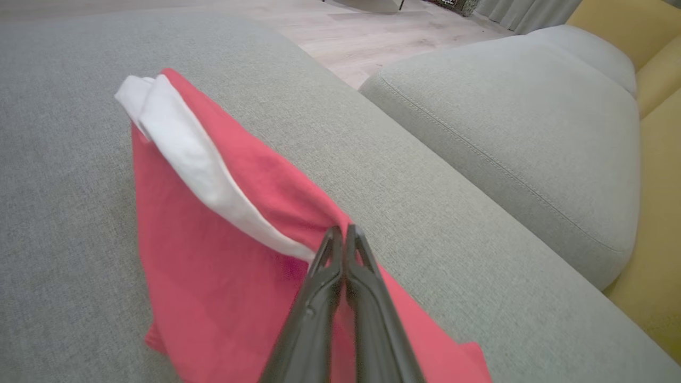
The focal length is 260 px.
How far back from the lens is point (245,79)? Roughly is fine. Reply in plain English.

Point (245,79) appears at a camera distance of 30 centimeters.

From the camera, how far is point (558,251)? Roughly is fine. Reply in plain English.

The distance between the lens and point (558,251) is 39 centimeters.

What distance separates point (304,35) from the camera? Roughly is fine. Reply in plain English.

The depth of point (304,35) is 132 centimeters.

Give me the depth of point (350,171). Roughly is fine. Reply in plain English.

From the viewpoint of this photo, point (350,171) is 25 centimeters away.

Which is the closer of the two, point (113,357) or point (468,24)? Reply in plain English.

Of the two, point (113,357) and point (468,24), the one nearest the camera is point (113,357).

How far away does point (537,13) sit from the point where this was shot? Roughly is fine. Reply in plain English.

In camera coordinates, point (537,13) has a depth of 254 centimeters.

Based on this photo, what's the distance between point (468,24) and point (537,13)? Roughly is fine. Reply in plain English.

The estimated distance from point (537,13) to point (468,24) is 88 centimeters.

